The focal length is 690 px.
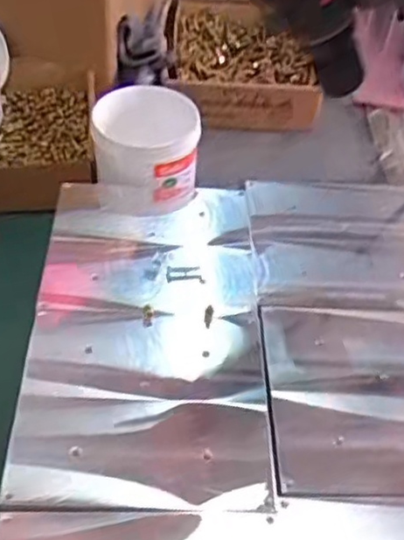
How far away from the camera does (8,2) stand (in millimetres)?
784

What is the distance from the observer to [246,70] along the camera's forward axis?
2.673ft

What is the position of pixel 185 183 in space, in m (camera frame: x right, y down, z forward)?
(-0.014, -0.076, 0.619)

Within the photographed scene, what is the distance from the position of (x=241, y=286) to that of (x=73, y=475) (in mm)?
194

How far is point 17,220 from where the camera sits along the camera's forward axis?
0.66 metres

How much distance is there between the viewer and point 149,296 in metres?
0.51

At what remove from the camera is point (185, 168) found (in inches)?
23.99

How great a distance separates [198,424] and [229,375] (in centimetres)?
4.5

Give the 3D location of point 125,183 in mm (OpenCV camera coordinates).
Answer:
(-66, -74, 604)

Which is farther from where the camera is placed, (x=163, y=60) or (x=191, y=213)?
(x=163, y=60)

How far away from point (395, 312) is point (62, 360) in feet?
0.80

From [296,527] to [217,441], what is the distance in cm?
8.1

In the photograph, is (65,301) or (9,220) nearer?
(65,301)

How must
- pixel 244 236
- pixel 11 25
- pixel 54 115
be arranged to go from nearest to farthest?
pixel 244 236
pixel 54 115
pixel 11 25

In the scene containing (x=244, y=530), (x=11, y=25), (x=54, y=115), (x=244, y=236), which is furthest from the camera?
(x=11, y=25)

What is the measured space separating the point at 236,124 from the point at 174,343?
13.37 inches

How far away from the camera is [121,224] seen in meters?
0.58

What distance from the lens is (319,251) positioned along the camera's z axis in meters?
0.55

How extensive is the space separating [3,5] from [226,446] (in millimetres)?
582

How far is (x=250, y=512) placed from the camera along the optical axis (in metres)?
0.39

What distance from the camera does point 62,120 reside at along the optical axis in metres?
0.72

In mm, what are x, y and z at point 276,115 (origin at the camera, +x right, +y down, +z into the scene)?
(80, -166, 759)
